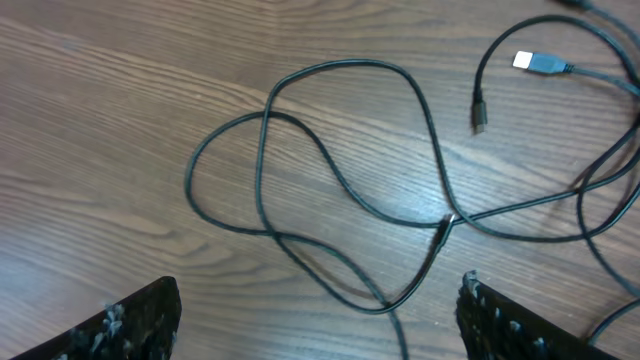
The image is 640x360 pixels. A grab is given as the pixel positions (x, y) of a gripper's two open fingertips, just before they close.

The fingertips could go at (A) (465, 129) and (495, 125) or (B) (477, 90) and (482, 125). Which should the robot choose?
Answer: A

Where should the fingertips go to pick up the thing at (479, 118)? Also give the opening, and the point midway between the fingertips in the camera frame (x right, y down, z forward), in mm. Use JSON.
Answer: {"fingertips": [[460, 113], [495, 111]], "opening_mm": 31, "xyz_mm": [147, -64, 303]}

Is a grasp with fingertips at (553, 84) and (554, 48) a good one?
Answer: Yes

